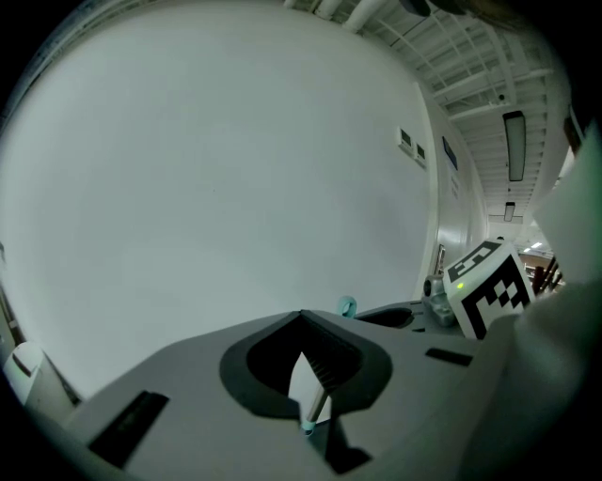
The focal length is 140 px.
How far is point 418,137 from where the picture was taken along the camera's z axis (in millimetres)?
435

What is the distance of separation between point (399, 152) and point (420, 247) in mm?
376

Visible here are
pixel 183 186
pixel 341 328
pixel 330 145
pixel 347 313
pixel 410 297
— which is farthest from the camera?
pixel 410 297

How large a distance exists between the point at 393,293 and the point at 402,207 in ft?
0.985

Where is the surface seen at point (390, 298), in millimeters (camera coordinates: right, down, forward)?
(311, 204, 430)

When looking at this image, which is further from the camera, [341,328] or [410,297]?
[410,297]

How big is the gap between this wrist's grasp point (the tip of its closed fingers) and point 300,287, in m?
0.197

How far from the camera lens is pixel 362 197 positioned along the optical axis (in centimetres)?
34.0

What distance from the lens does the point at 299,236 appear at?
289 mm

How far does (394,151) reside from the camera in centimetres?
37.9

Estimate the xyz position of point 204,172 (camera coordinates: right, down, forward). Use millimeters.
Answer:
(-177, -124, 214)

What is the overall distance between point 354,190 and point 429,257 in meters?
0.487

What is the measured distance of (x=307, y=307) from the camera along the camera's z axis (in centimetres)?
31.1

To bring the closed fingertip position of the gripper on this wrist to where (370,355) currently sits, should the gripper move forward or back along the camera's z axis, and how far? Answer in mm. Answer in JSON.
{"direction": "back", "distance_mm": 62}

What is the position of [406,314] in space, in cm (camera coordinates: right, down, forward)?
(12.0, 8.5, 13.0)

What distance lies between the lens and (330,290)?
33.0 cm

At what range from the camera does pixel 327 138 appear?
29.1 cm

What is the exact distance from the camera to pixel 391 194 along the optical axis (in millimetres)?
383

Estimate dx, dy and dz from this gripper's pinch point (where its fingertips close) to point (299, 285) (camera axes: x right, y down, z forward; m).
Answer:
(-0.013, 0.044, 0.189)

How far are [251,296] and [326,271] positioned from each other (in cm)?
17.3

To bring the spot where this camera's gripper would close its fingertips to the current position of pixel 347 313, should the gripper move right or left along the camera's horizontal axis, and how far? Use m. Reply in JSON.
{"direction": "right", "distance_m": 0.043}

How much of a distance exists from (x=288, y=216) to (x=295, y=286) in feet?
0.486

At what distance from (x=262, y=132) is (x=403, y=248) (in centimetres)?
52.9

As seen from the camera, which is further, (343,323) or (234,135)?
(234,135)

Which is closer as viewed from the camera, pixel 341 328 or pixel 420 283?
pixel 341 328

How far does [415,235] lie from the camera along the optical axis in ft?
1.481

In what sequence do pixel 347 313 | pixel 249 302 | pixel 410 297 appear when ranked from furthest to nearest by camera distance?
pixel 410 297, pixel 249 302, pixel 347 313
